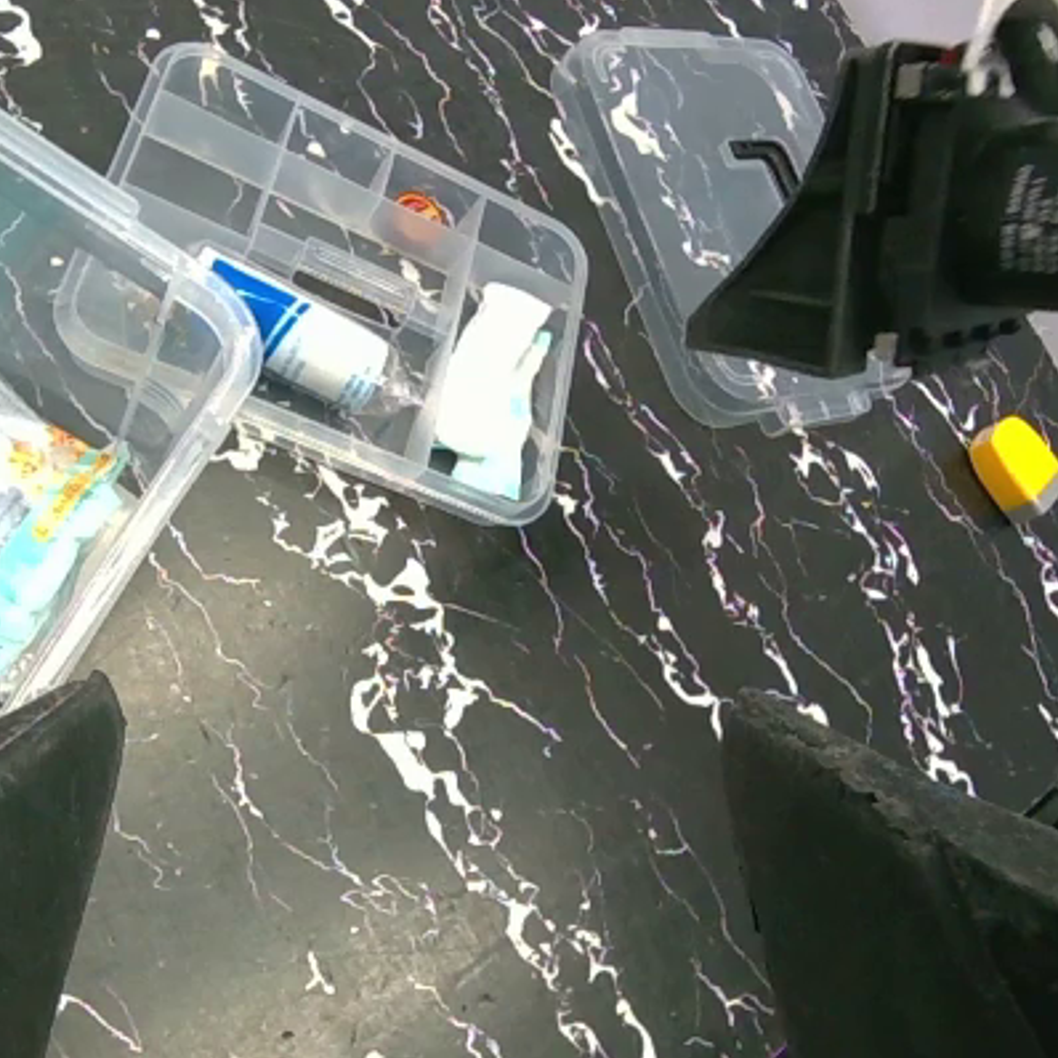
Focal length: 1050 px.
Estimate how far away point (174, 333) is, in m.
0.296
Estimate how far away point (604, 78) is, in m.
0.558
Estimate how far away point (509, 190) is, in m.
0.507
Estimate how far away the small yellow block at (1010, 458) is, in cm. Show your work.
Actual span ≈ 5.5 cm
Edges: (989, 428), (1047, 508)
Span in the image = sqrt((1047 - 989)^2 + (508 - 428)^2) = 99 px
Depth = focal length * actual span / span in the image = 1050 * 5.5 / 99 = 58.3 cm
